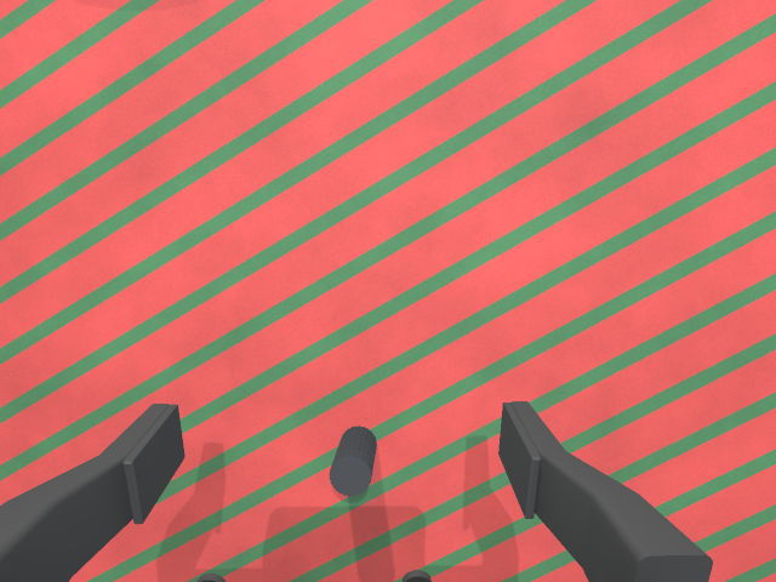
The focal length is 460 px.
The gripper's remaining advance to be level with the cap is 18 mm.
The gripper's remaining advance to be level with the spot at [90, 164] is 72 mm.
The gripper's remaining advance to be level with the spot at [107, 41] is 79 mm.
